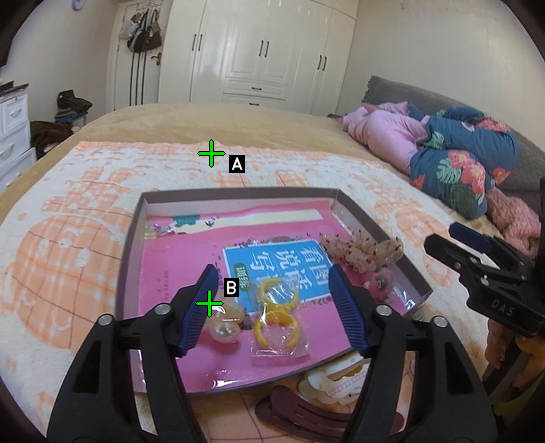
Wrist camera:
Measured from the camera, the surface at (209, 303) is 96 millimeters away.
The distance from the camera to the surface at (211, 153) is 449 millimeters.
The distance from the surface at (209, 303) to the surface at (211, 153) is 413 millimeters.
